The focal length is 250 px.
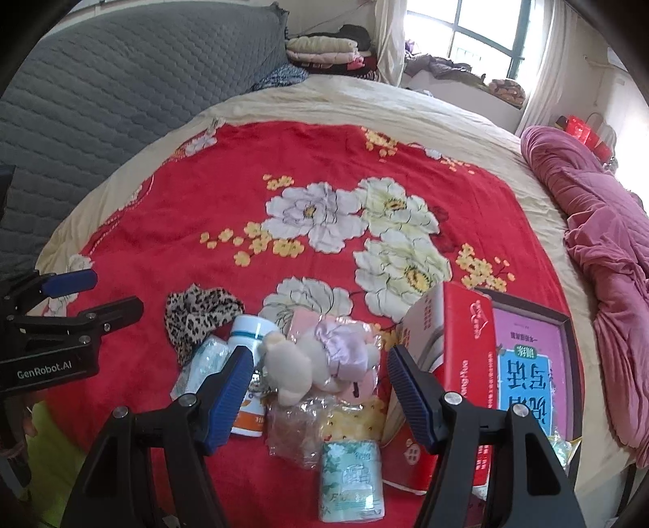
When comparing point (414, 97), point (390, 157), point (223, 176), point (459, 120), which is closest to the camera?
point (223, 176)

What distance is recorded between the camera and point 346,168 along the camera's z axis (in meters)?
0.446

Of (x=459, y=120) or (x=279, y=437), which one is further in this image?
(x=459, y=120)

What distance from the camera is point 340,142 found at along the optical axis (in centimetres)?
49.7

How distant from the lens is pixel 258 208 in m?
0.375

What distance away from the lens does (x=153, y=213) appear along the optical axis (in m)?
0.352

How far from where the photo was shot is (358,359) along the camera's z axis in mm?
197

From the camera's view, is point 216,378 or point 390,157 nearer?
point 216,378

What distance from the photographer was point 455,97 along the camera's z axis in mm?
1801

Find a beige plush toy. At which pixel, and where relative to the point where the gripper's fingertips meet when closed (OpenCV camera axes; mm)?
(290, 372), offset (-25, 31, 53)

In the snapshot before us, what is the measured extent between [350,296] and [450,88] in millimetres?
2852

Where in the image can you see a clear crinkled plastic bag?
[300, 430]

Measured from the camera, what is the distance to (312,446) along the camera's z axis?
173mm

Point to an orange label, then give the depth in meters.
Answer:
[251, 421], 0.178 meters

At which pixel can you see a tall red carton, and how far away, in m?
(458, 365), 0.162 m

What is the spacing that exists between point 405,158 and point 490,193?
22.3cm

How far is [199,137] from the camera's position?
52.7 centimetres

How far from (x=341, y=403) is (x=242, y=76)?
4.469 ft

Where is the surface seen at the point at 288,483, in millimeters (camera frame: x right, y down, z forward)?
(-29, 174, 164)

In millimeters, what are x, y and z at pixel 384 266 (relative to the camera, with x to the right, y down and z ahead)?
(81, -22, 313)

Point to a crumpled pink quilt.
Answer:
(600, 227)

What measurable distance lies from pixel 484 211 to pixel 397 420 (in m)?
0.453

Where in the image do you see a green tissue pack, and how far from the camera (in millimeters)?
[350, 483], 152 millimeters
